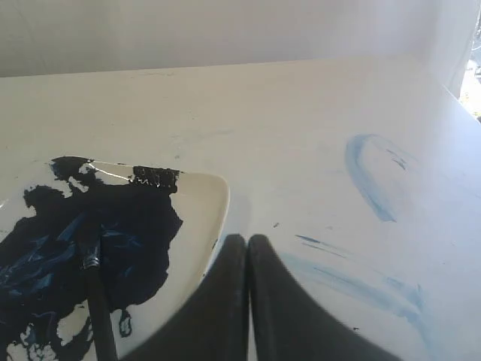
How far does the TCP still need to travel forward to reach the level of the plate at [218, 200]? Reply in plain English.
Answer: The fingertips would draw level with the plate at [218, 200] after a forward move of 21.9 cm.
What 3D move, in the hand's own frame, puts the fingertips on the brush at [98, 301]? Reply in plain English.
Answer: Measured from the fingertips in the gripper frame, the brush at [98, 301] lies 10.9 cm left, 12.6 cm down and 13.4 cm forward.
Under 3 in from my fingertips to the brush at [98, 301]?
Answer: No.
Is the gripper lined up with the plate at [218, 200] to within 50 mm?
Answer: No.
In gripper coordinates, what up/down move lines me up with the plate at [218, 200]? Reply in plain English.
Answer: For the arm to point straight at the plate at [218, 200], its up/down shift in the gripper frame is 8.2 cm down.
